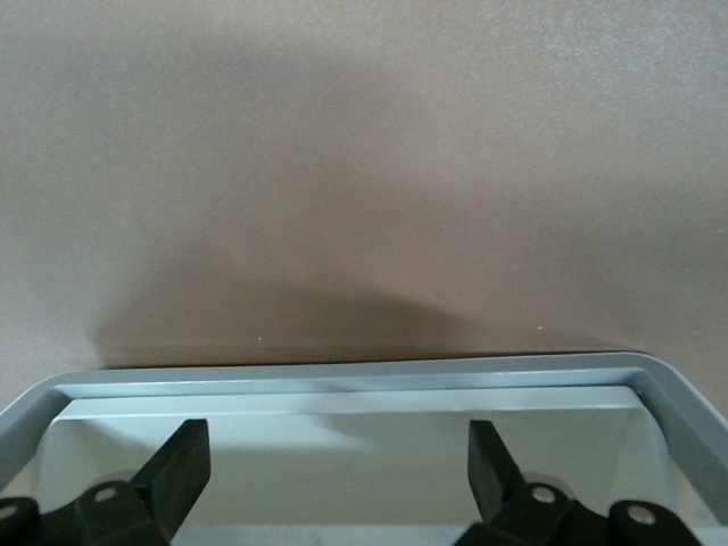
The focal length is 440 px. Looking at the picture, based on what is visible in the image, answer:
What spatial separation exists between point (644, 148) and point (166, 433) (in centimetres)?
21.9

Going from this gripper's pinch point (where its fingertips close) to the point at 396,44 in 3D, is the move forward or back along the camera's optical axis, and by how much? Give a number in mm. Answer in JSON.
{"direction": "back", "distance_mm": 21}

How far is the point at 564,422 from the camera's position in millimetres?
174

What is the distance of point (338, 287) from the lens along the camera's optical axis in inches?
7.34

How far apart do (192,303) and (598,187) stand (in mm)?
172

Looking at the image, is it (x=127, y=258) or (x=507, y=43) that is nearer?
(x=507, y=43)

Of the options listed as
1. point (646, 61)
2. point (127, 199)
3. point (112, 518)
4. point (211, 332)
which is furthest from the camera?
point (211, 332)

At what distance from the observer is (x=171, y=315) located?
20.2cm

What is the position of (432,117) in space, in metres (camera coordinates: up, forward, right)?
(0.055, 0.152, 0.023)

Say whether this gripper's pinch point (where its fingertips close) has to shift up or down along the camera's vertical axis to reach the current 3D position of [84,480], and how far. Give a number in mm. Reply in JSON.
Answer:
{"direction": "down", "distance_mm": 31}

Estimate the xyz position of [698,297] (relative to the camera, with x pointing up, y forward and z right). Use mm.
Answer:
(-8, 172, 131)

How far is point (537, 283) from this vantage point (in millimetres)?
176

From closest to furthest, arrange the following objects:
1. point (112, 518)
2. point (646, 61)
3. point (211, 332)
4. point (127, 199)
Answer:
1. point (112, 518)
2. point (646, 61)
3. point (127, 199)
4. point (211, 332)

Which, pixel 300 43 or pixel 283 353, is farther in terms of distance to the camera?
pixel 283 353

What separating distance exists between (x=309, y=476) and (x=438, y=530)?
62 millimetres

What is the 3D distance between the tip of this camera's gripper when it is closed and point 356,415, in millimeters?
16

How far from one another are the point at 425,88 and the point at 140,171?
0.11 m

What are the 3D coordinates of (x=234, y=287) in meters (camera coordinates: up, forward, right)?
(-0.004, 0.192, -0.058)

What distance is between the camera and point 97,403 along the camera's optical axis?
0.650 ft

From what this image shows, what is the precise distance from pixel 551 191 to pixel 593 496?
13.7cm

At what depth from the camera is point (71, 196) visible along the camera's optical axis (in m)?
0.18

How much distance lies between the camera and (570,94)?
144mm

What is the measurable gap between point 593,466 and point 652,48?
160 mm

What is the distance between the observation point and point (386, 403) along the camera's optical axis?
17.9 centimetres

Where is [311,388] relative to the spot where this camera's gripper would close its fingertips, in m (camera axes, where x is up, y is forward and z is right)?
(0.015, 0.024, -0.014)

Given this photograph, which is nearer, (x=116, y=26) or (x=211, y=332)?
(x=116, y=26)

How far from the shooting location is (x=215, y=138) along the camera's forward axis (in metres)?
0.16
